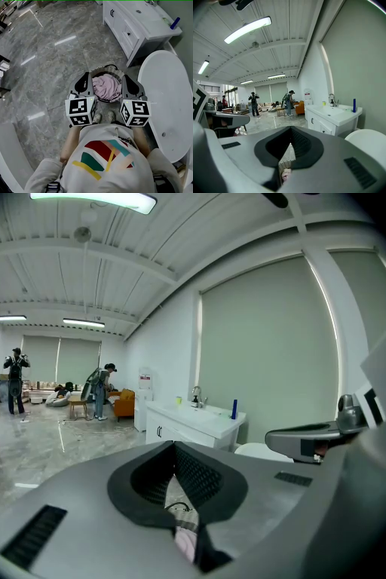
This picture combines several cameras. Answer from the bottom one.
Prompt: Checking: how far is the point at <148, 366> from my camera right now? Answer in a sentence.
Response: I'd say 8.3 feet.

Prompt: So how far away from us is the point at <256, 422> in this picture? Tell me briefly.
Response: Somewhere near 3.6 feet.

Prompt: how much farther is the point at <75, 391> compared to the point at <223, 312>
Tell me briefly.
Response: Roughly 5.4 feet farther from the camera.

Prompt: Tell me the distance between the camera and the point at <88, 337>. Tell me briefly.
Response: 10.1 feet from the camera.

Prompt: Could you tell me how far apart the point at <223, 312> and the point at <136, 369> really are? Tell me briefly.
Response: Around 9.0 feet.

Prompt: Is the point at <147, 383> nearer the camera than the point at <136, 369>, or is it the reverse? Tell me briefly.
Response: The point at <147, 383>.

